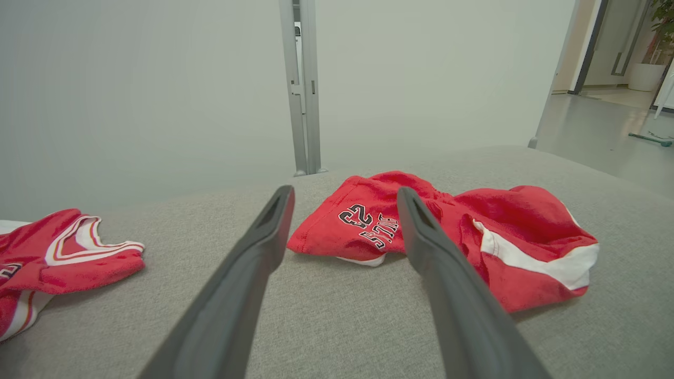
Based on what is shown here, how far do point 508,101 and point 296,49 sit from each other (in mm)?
786

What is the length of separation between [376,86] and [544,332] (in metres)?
0.677

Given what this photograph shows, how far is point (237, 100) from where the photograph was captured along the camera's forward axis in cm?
65.1

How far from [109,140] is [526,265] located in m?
0.823

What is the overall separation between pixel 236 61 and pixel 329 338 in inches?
24.75

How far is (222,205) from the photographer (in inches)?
15.04

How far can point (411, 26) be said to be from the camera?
2.315ft

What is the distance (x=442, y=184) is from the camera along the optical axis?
420 millimetres

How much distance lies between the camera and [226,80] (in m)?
0.624

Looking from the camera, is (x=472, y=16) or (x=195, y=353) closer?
(x=195, y=353)

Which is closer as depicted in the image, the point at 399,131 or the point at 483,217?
the point at 483,217

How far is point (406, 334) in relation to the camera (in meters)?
0.207

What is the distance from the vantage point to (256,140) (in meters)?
0.709

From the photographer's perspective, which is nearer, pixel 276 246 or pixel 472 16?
pixel 276 246

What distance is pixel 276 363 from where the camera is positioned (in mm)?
189

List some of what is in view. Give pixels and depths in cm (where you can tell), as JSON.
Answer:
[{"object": "jersey", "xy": [58, 258], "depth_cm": 27.5}, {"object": "shorts", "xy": [505, 232]}]

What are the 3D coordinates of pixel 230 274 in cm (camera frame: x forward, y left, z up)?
(6.6, 2.8, -2.4)

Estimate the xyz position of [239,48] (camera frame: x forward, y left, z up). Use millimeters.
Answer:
(604, 233, 316)
